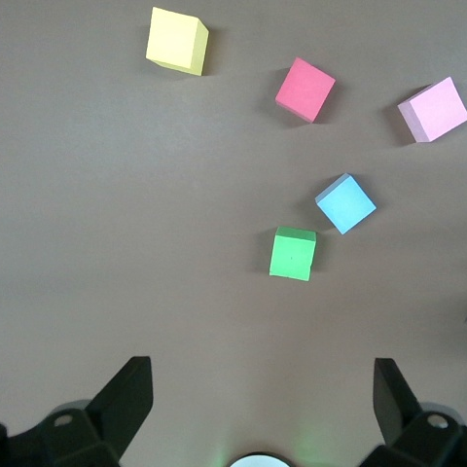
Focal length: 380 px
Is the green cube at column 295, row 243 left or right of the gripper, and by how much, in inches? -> 0.9 in right
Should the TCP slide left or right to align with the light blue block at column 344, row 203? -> right
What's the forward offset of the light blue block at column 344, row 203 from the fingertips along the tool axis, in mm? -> 375 mm
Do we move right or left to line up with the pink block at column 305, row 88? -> right
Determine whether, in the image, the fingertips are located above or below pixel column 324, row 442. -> above
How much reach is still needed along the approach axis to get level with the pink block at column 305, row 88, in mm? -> 353 mm
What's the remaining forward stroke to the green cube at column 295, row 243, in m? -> 0.384 m
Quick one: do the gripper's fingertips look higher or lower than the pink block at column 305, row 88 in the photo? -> lower
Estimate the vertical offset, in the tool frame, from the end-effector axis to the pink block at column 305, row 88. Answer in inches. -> 9.0 in up
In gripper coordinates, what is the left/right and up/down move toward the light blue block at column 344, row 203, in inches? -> 3.6 in right / 3.0 in up
